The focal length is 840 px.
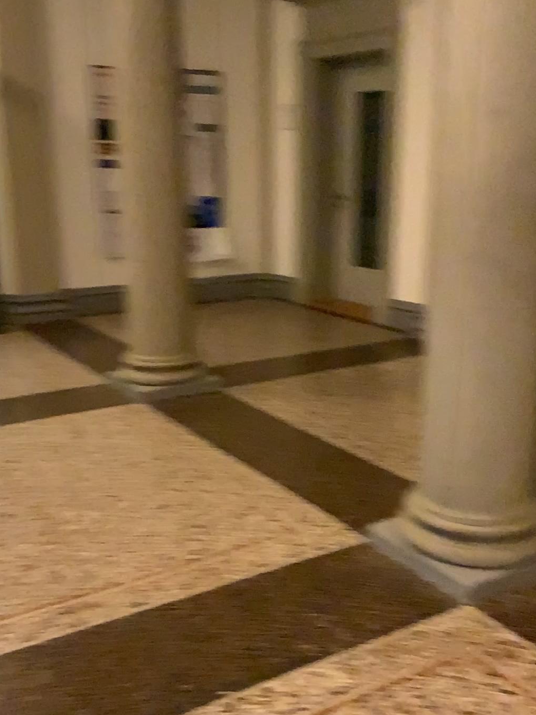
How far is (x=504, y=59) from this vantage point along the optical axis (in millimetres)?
2531

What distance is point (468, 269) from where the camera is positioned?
2696mm

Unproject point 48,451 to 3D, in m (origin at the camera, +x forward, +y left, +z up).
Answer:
(4.16, 1.09, -0.47)

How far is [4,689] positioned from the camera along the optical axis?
2.32 metres

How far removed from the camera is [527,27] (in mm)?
2492

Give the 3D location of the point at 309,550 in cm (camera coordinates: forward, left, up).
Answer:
(311, -16, -72)

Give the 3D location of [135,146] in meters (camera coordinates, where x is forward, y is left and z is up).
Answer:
(4.91, 0.76, 1.21)

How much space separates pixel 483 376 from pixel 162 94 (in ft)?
9.30

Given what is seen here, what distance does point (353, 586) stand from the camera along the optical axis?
2.85m

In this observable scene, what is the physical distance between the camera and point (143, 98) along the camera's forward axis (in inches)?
190

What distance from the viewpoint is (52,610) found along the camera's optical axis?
2.72 meters

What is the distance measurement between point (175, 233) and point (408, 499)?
236 centimetres

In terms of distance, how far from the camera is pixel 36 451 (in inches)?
164

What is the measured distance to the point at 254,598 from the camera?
278cm

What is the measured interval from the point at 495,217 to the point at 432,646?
52.1 inches

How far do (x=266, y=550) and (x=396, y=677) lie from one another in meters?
0.87
